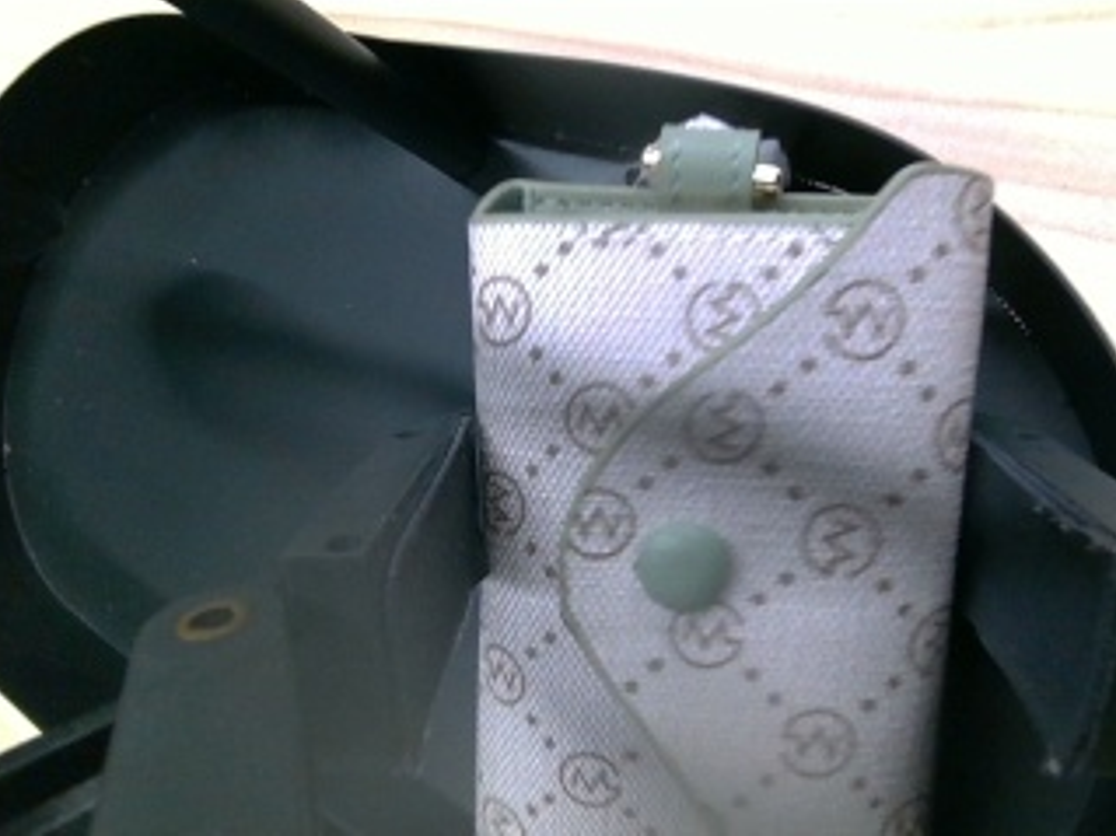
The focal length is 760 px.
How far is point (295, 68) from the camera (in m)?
0.125
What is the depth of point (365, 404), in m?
0.170
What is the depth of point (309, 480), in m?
0.174
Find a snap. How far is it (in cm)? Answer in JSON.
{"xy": [683, 568], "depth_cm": 8.2}
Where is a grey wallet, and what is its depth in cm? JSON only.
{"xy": [718, 452], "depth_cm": 8.0}
